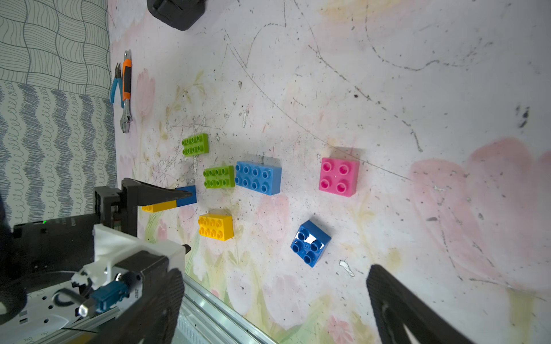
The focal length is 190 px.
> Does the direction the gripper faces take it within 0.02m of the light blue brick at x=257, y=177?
no
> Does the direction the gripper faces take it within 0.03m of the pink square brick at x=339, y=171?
no
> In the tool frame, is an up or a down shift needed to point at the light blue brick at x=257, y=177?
down
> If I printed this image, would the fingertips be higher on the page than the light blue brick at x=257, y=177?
no
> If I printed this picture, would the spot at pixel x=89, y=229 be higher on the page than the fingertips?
yes
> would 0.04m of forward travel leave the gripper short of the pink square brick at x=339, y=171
yes
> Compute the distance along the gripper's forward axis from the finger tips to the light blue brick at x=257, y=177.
0.155m
